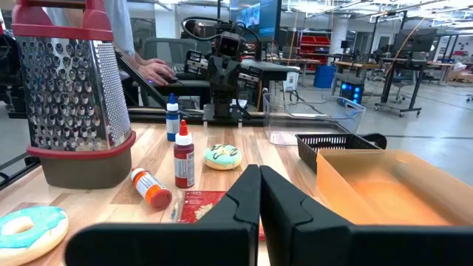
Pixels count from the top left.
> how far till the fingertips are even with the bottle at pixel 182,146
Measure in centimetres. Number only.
26.8
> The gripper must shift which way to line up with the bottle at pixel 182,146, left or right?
left
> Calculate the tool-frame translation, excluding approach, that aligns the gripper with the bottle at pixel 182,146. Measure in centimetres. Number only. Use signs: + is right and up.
[-10.0, -10.4]
